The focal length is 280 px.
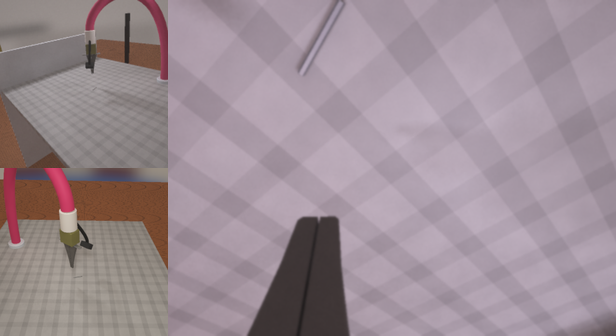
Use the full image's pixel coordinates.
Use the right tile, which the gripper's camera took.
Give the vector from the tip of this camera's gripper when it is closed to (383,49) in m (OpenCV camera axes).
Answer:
(0.020, -0.083, 0.056)

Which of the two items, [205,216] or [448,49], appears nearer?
[448,49]

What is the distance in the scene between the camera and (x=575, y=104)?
185 millimetres

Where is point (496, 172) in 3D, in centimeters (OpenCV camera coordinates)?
(7.5, 0.3, 20.8)

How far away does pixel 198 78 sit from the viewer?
0.485 feet

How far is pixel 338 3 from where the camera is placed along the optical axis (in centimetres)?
13.4

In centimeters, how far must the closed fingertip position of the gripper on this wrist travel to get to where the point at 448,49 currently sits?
11.7

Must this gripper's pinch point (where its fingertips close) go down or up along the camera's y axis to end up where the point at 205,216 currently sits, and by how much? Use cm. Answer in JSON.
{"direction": "down", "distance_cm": 1.9}

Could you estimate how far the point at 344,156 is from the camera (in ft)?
0.612

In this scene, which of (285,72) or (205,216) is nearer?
(285,72)

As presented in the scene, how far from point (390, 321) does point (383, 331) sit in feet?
0.076

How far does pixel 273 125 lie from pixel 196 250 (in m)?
0.142

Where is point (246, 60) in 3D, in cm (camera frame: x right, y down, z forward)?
(-8.0, -5.9, 14.6)

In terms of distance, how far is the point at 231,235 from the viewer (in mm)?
216

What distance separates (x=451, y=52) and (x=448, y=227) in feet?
0.453

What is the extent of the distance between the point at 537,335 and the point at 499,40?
0.362 m

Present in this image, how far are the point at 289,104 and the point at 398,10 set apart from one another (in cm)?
8.0

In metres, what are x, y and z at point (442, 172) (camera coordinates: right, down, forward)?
(0.035, 0.003, 0.203)

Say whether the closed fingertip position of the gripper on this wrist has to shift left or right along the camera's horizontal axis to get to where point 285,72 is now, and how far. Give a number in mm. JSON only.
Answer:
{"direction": "left", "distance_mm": 35}

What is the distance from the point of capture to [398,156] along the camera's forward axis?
0.192m

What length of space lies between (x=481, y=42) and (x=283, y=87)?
11.4 centimetres

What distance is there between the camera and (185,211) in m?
0.198

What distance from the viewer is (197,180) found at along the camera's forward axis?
0.604 ft

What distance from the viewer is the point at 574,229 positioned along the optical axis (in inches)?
9.93
